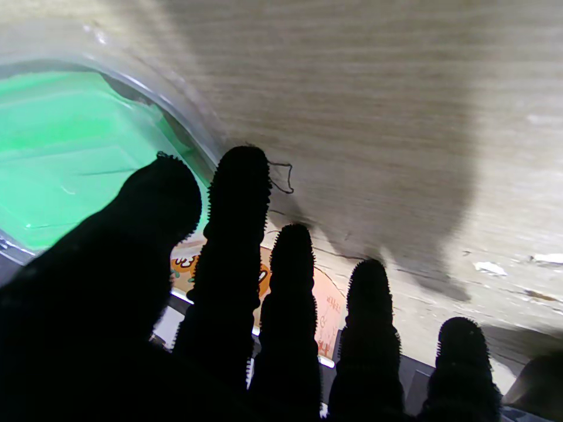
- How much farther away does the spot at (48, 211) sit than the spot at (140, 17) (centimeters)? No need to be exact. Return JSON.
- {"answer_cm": 9}
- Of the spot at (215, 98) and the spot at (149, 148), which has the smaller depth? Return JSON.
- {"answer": "spot at (215, 98)"}
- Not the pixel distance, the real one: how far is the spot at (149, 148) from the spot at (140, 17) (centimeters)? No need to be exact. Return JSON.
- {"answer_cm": 6}
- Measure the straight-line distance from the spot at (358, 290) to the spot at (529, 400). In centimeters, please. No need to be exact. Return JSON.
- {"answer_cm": 10}
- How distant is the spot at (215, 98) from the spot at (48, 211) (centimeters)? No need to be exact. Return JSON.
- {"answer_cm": 13}
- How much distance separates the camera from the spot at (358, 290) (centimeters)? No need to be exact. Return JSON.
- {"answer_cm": 14}
